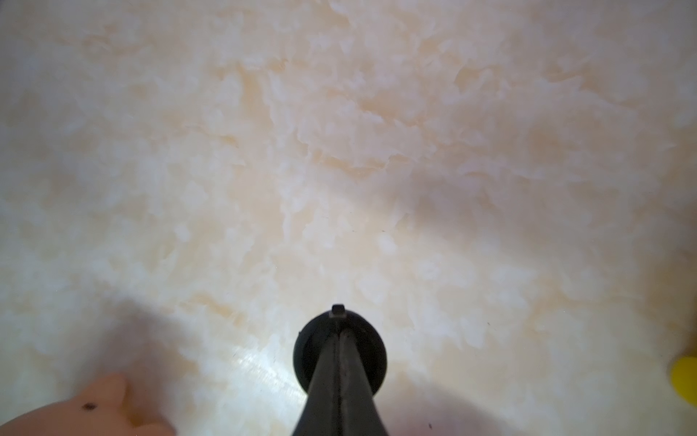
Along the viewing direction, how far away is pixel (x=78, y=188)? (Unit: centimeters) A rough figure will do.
23
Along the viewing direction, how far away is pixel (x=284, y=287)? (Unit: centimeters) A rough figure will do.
19
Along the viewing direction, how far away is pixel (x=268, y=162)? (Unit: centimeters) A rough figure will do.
20
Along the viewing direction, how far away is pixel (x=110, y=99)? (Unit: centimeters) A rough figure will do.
23
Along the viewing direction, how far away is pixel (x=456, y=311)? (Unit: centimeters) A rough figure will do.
18
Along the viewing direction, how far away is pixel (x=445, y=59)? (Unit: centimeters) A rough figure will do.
19
